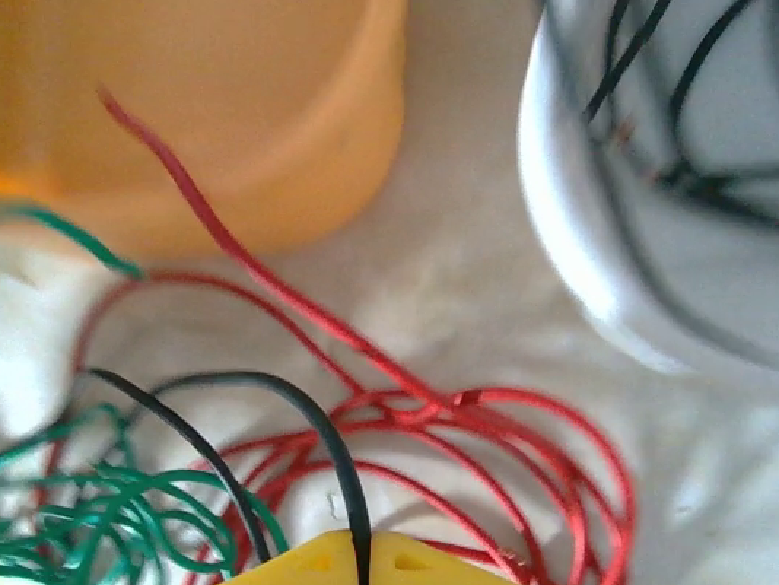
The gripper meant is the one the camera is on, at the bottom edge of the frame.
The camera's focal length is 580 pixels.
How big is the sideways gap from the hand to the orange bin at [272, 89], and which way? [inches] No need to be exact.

left: 1

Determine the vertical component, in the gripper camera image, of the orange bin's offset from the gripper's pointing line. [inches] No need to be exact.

up: 3

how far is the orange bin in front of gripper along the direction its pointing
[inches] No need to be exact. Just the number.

5

